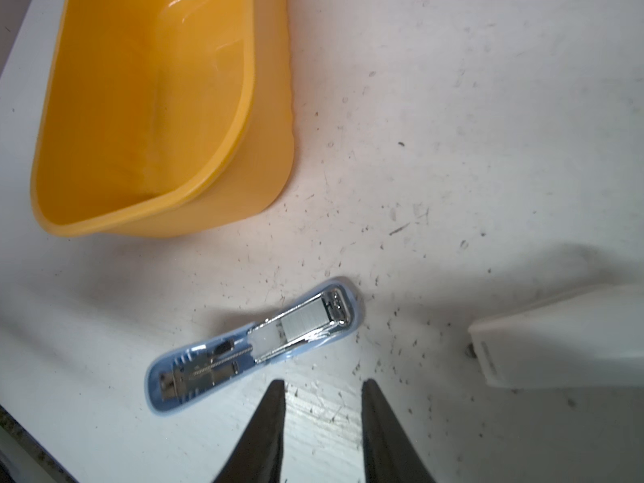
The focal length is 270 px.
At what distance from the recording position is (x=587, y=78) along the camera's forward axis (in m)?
0.13

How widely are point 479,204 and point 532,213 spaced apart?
0.070ft

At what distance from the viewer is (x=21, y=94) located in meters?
0.36

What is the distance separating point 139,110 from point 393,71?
0.21 m

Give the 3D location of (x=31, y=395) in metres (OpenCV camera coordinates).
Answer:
(-0.246, 0.122, 0.232)

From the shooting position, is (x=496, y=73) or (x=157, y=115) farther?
(x=157, y=115)

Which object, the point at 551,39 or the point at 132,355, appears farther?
the point at 132,355

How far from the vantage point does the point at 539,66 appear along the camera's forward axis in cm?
13.5

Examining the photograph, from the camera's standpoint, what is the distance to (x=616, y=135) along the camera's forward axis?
0.12m

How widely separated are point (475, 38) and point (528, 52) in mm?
28

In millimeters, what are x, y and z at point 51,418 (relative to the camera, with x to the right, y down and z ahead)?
(-214, 131, 217)

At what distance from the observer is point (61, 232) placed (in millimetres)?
144

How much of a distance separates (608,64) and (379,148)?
4.25 inches

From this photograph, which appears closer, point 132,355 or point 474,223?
point 474,223

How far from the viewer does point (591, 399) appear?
0.11m

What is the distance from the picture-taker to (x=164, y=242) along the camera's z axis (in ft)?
0.68

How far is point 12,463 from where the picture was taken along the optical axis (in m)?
0.23
